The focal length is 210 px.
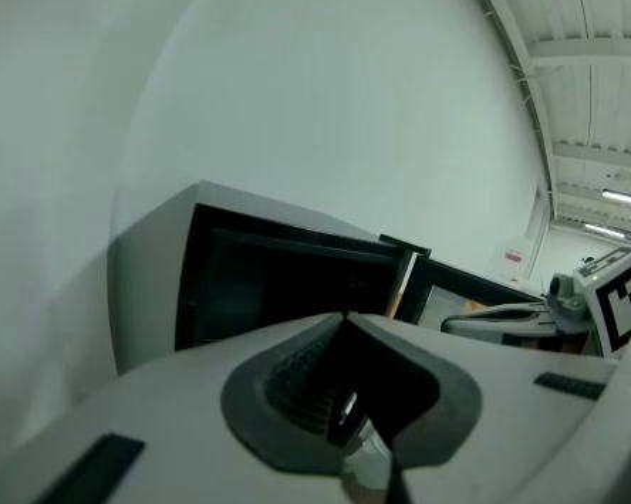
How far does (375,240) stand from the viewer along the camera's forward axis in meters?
0.379

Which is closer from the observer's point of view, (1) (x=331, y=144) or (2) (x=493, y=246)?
(1) (x=331, y=144)

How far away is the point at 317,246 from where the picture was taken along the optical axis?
0.290m

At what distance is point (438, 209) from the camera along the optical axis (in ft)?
3.220

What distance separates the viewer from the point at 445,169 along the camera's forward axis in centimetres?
90.2

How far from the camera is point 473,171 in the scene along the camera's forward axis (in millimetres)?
1049

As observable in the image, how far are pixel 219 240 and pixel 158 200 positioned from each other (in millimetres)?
381

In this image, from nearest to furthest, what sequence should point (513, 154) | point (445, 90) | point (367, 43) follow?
point (367, 43) → point (445, 90) → point (513, 154)

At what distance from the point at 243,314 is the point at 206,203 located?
485mm

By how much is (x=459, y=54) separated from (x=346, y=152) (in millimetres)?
955

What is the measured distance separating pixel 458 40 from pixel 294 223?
1.349 m

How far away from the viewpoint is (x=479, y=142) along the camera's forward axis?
3.240 feet

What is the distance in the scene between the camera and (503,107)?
102.8 cm

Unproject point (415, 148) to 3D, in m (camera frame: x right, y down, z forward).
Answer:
(0.417, -0.424, 0.761)

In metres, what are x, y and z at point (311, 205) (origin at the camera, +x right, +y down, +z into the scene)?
(-0.012, -0.144, 0.653)

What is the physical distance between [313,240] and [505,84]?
2.031 meters

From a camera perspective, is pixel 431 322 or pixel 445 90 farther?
pixel 445 90

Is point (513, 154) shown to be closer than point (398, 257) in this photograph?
No

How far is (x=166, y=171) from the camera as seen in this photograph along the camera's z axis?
0.441 meters

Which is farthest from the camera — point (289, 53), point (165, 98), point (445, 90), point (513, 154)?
point (513, 154)

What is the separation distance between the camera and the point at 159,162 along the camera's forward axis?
425 mm

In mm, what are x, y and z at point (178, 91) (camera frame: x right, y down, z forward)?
(-333, -353, 371)

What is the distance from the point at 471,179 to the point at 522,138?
4.242 ft
